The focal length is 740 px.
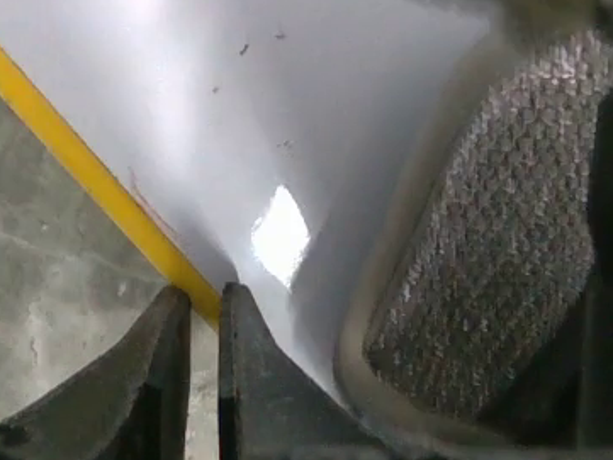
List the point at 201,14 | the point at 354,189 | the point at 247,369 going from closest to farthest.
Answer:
1. the point at 247,369
2. the point at 201,14
3. the point at 354,189

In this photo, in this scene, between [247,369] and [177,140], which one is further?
[177,140]

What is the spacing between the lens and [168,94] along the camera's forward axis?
12.8 centimetres

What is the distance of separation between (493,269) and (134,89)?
7.8cm

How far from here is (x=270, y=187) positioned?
140 millimetres

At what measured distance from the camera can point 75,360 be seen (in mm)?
144

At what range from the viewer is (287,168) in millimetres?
140

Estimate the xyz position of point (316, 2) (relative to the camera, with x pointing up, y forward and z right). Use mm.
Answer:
(40, 130, 2)

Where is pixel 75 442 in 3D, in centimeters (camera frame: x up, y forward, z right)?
(-2.1, 7.1, -2.3)

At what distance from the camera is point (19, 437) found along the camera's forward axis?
0.072 m

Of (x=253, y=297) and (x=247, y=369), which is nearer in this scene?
(x=247, y=369)

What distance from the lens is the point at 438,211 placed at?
0.148 meters

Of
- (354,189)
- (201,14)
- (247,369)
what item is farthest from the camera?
(354,189)

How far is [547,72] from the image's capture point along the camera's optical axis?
14.2 centimetres

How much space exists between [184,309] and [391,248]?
0.047m

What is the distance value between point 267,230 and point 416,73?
4.1 centimetres

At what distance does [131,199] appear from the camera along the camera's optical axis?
0.438 feet

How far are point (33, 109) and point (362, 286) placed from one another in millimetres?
73

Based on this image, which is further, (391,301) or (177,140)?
(391,301)

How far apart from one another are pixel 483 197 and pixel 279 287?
44 millimetres

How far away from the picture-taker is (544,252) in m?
0.151

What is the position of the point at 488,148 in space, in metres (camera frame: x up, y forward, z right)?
(0.016, 0.145, 0.034)

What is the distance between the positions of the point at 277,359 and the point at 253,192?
0.150 ft
